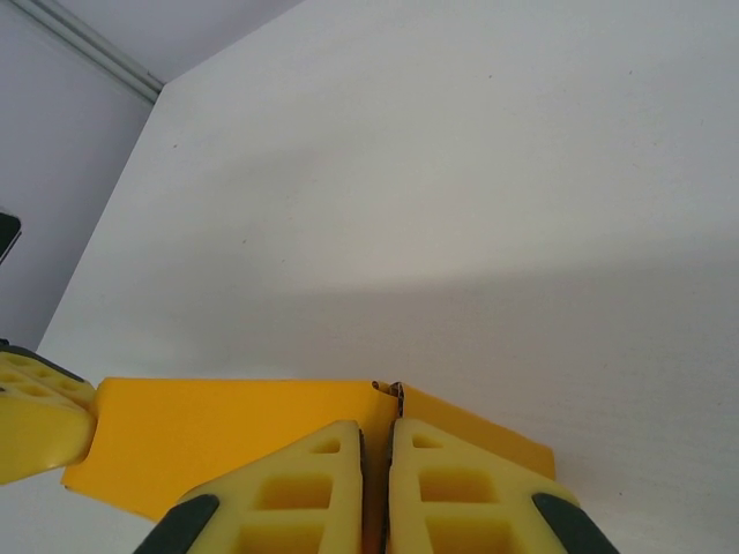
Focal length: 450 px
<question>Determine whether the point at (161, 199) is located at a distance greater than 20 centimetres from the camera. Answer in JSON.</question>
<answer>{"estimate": true}</answer>
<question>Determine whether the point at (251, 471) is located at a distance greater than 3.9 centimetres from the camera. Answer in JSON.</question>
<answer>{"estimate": true}</answer>
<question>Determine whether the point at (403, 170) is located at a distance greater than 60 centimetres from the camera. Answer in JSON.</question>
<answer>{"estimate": false}</answer>
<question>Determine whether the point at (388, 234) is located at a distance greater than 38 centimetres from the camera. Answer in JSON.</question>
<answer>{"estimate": false}</answer>
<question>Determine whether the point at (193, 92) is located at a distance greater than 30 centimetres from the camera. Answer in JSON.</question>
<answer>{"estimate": true}</answer>
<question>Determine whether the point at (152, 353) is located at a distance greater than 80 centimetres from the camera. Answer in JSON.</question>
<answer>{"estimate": false}</answer>
